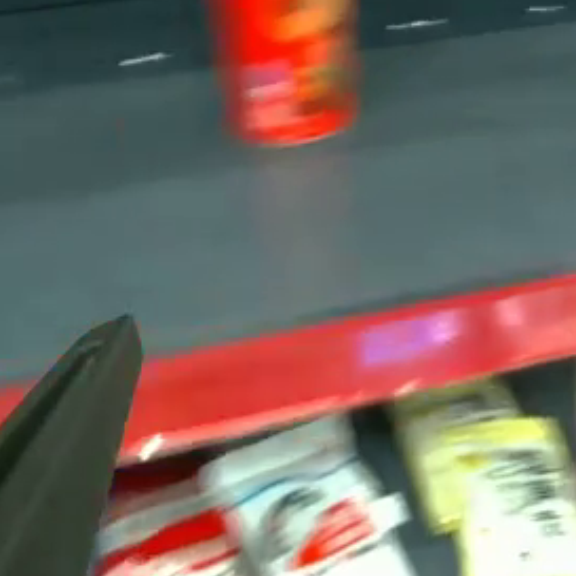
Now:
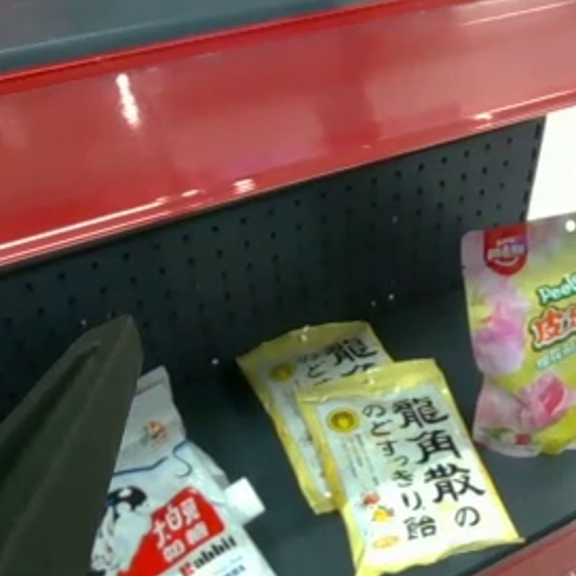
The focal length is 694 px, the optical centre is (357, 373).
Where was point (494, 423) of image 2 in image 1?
out of view
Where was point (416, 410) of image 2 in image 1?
[530, 461]
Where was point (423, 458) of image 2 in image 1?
[529, 502]
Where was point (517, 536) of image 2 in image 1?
out of view
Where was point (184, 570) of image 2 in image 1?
[341, 559]
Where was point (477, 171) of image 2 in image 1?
out of view
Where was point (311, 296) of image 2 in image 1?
hidden
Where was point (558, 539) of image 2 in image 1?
out of view
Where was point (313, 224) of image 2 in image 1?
hidden
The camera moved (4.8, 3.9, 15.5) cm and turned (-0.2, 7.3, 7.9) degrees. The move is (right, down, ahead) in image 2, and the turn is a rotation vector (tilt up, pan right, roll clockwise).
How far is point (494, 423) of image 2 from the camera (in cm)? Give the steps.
In image 1: out of view, so can't triangulate
Depth ≈ 56.9 cm
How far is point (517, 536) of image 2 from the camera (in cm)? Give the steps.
In image 1: out of view, so can't triangulate
Depth ≈ 52.8 cm
